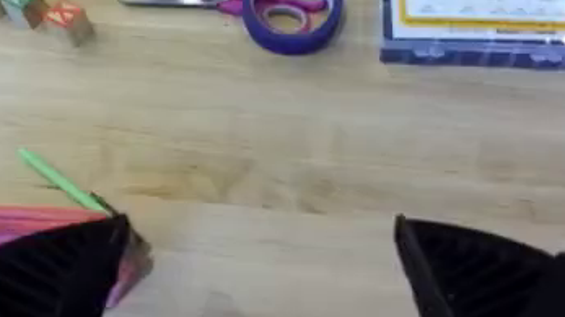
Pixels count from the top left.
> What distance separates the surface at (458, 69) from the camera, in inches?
around 22.4 inches
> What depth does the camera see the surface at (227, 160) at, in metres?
around 0.526 metres
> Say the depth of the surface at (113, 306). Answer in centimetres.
around 46.3 centimetres
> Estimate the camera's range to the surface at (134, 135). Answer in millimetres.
around 538 millimetres
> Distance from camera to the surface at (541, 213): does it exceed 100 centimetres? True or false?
false
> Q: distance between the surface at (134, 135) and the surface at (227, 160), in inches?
around 3.5 inches
